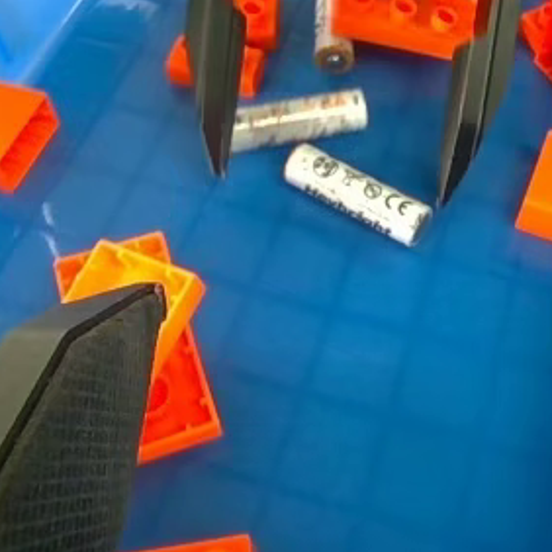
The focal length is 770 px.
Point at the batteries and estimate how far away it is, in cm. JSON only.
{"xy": [353, 196], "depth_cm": 23.3}
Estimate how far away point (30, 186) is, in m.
0.238
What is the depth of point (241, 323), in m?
0.218
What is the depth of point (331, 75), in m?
0.267
